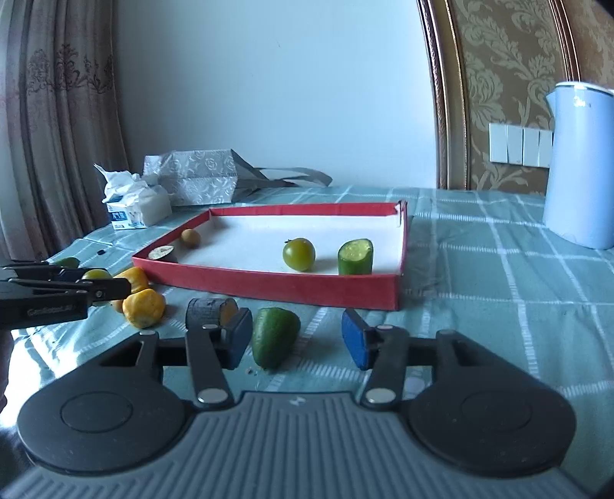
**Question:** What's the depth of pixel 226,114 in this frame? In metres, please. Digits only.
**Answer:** 0.852

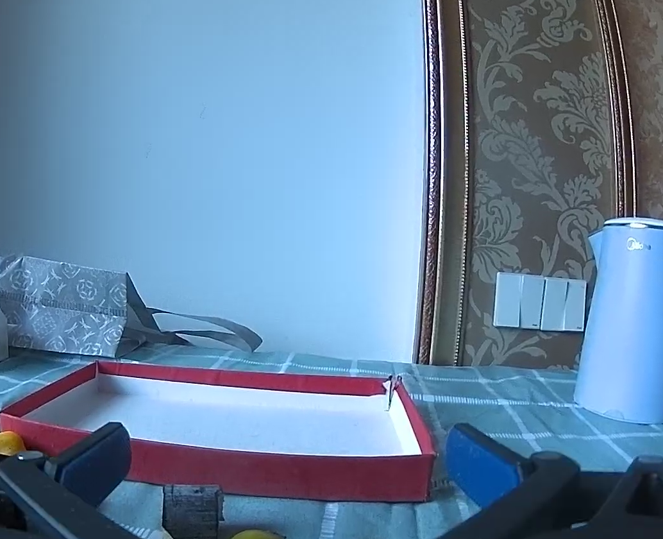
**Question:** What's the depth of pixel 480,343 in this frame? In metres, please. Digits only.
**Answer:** 0.765

